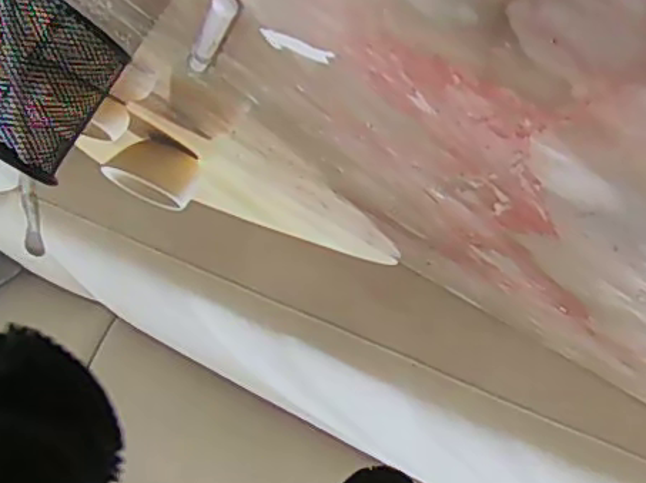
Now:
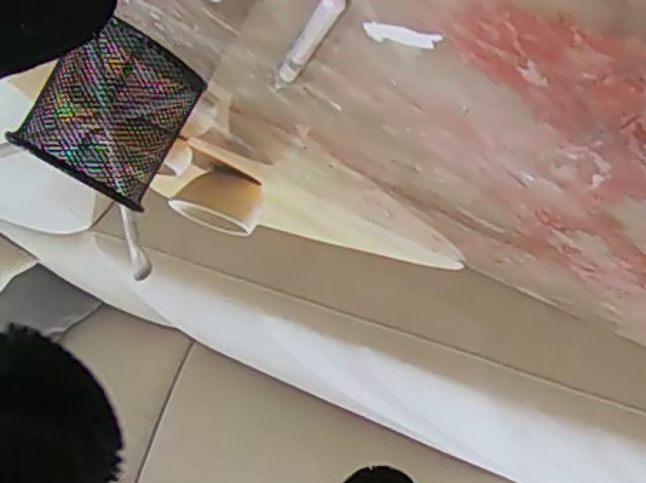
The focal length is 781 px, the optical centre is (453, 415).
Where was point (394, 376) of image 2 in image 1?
[319, 370]
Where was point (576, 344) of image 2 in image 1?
[503, 351]
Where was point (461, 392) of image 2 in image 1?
[385, 391]
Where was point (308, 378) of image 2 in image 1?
[233, 364]
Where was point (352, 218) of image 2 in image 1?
[288, 204]
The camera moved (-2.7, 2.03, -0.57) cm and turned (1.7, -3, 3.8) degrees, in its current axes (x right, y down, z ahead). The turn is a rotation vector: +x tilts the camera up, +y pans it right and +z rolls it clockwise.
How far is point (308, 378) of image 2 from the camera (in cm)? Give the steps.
In image 1: (233, 364)
Lens distortion: small
Without the rotation = (233, 364) rotated by (-1.7, 3, -3.8) degrees = (275, 401)
Disparity in x = 275 - 308 = -33 px
Pixels from centre = 275 - 453 = -178 px
Depth = (focal length · move right - pixels from centre · move ahead) / disparity = (781 · (-2.7) - (-178) · (-0.57)) / (-33) = (-2108.7 - 101.46) / (-33) = -2210.16 / (-33) = 67.0 cm
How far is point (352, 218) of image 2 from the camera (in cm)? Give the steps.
In image 1: (288, 204)
Lens distortion: small
Without the rotation = (288, 204) rotated by (-1.7, 3, -3.8) degrees = (319, 240)
Disparity in x = 319 - 352 = -33 px
Pixels from centre = 319 - 453 = -134 px
Depth = (focal length · move right - pixels from centre · move ahead) / disparity = (781 · (-2.7) - (-134) · (-0.57)) / (-33) = (-2108.7 - 76.38) / (-33) = -2185.08 / (-33) = 66.2 cm
